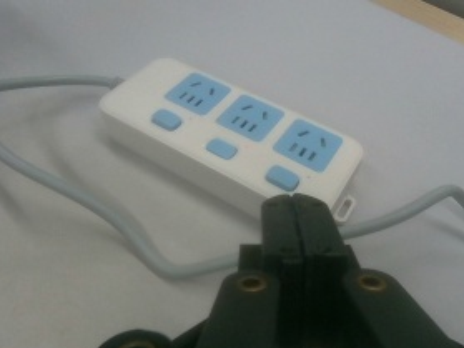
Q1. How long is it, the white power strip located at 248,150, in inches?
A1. Around 6.9 in

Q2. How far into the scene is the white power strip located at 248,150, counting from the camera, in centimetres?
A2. Around 21.8 cm

